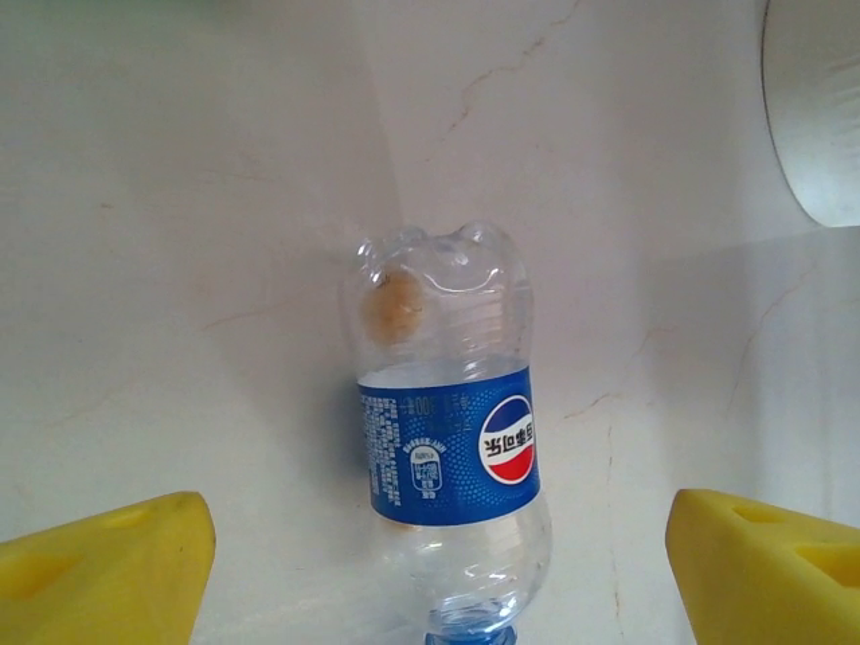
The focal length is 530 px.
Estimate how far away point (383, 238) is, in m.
0.202
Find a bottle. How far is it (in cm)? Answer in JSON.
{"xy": [437, 308], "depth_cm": 15.5}
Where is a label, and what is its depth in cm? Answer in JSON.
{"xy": [452, 457], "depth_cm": 15.0}
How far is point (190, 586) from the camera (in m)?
0.087
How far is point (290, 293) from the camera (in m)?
0.181
